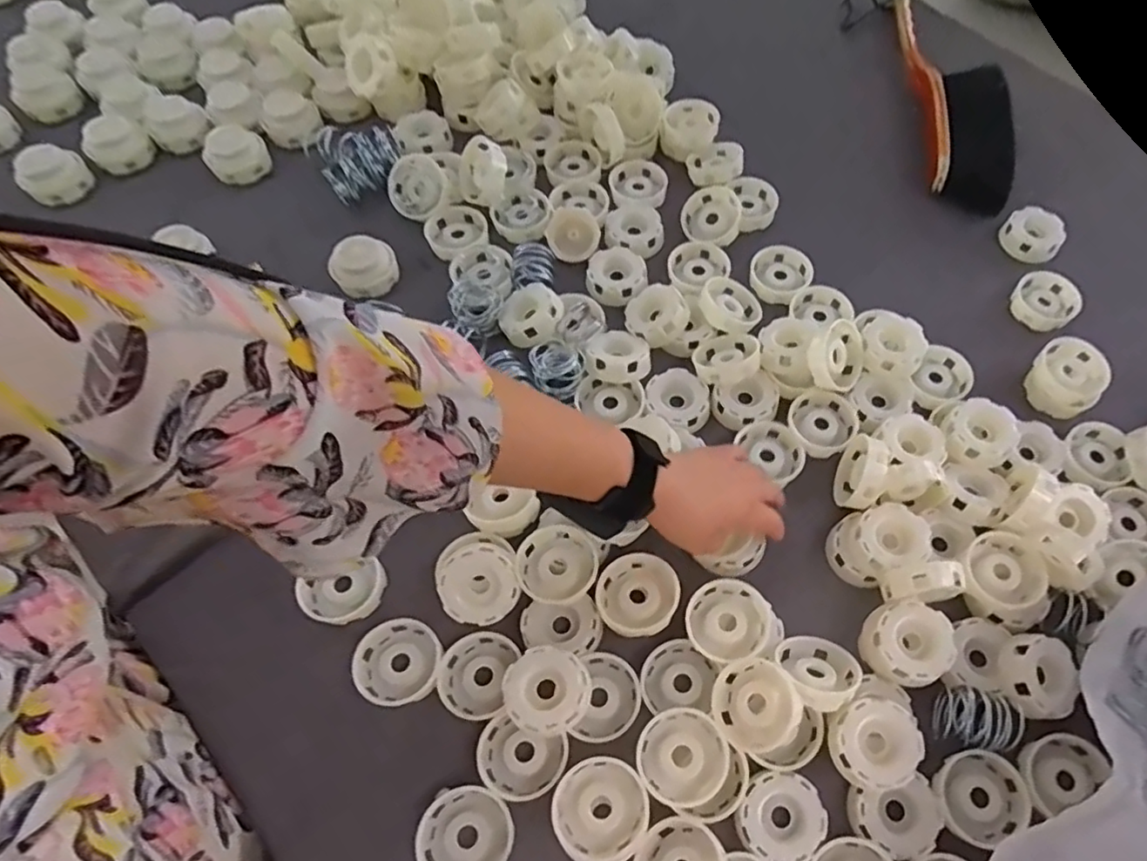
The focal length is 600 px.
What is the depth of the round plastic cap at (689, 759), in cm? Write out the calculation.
Endpoints: (684, 708), (684, 811)
Physical span: about 7.6 cm
Apparent span = 811 - 708 = 103 px
Distance = focal length * physical span / apparent span = 600 * 7.6 / 103 = 44.3 cm
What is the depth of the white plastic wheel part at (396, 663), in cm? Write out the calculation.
Endpoints: (351, 663), (440, 663)
Physical span: about 7.2 cm
Apparent span = 440 - 351 = 89 px
Distance = focal length * physical span / apparent span = 600 * 7.2 / 89 = 48.5 cm
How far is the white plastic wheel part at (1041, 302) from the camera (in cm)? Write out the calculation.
Endpoints: (1008, 302), (1083, 302)
Physical span: about 8.4 cm
Apparent span = 1083 - 1008 = 75 px
Distance = focal length * physical span / apparent span = 600 * 8.4 / 75 = 67.2 cm
